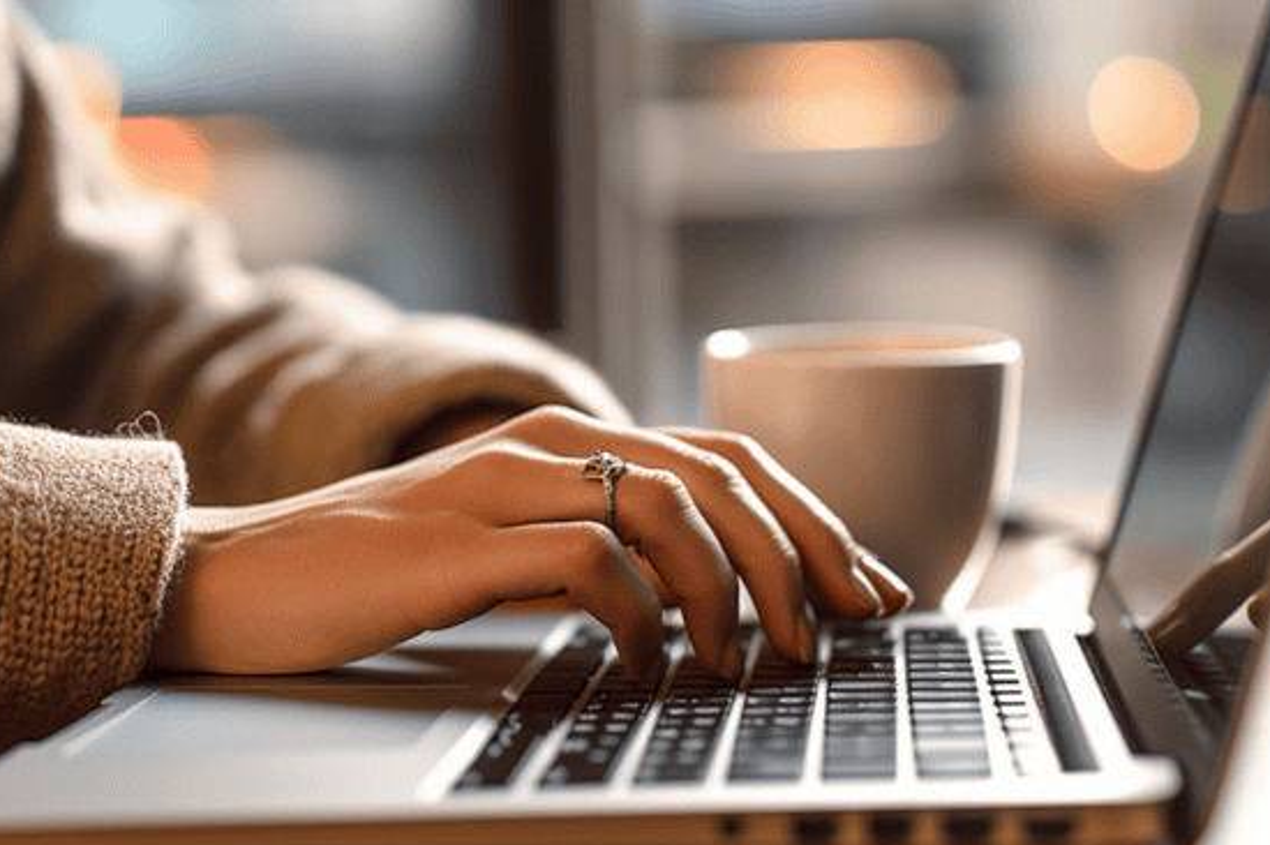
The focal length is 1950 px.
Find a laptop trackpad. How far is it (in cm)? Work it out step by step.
Pixel: (308, 707)
Opposite edges: (63, 749), (529, 656)
Size in pixels = sqrt((529 - 63)**2 + (749 - 656)**2) = 475 px
True size ~ 9.7 cm
Depth = focal length * true size / size in pixels = 1950 * 9.7 / 475 = 39.8 cm
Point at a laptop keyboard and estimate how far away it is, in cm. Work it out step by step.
Pixel: (770, 714)
Opposite edges: (488, 742), (1028, 700)
Size in pixels = sqrt((1028 - 488)**2 + (742 - 700)**2) = 542 px
True size ~ 10.5 cm
Depth = focal length * true size / size in pixels = 1950 * 10.5 / 542 = 37.8 cm
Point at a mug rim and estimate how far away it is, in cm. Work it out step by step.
Pixel: (862, 354)
Opposite edges: (700, 345), (1019, 345)
Size in pixels = 1019 - 700 = 319 px
True size ~ 8.7 cm
Depth = focal length * true size / size in pixels = 1950 * 8.7 / 319 = 53.2 cm
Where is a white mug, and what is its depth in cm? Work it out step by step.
Pixel: (885, 432)
Opposite edges: (719, 331), (1003, 511)
Size in pixels = sqrt((1003 - 719)**2 + (511 - 331)**2) = 336 px
True size ~ 8.6 cm
Depth = focal length * true size / size in pixels = 1950 * 8.6 / 336 = 49.9 cm
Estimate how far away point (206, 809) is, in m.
0.34
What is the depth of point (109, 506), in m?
0.41
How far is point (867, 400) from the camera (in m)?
0.49
